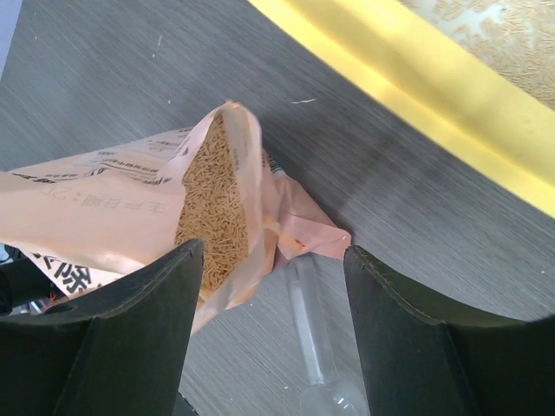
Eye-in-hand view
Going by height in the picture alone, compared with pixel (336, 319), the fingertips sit higher.
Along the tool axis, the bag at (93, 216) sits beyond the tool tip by 1.5cm.
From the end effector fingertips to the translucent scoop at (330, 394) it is 25.9cm.
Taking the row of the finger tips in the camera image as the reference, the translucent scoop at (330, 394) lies below it.
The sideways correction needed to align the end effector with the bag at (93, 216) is 8.4cm left.
